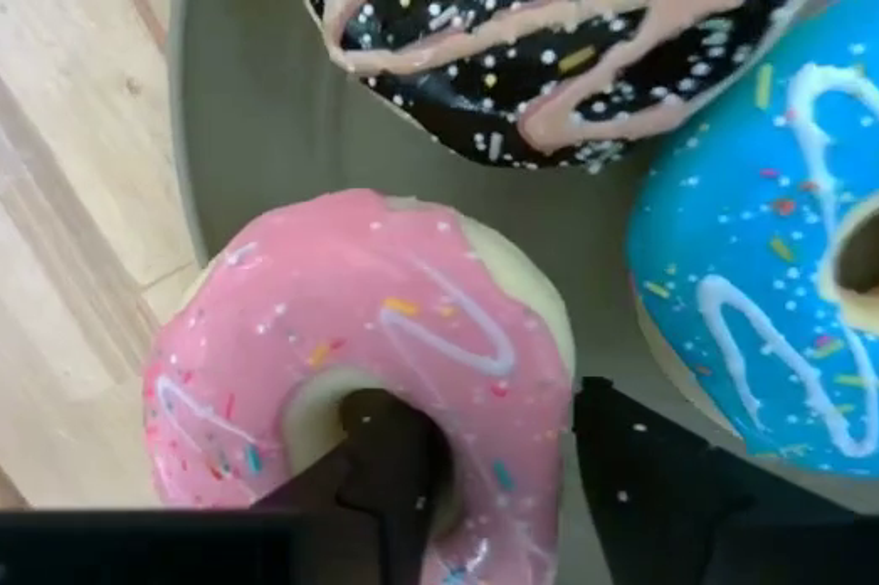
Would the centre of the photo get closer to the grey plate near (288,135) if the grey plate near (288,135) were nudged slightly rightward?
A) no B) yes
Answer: B) yes
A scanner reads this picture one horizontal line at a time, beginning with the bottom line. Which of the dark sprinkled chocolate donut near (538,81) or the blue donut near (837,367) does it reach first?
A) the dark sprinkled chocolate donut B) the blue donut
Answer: B) the blue donut
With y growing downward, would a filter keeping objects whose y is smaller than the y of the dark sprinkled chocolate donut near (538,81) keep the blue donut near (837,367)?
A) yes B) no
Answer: B) no
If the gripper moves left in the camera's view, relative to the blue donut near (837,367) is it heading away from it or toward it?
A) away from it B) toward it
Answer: A) away from it
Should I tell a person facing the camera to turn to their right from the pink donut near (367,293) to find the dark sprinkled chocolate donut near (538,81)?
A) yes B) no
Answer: B) no
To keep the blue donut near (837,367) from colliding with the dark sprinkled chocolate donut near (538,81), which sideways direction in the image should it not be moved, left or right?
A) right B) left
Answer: B) left
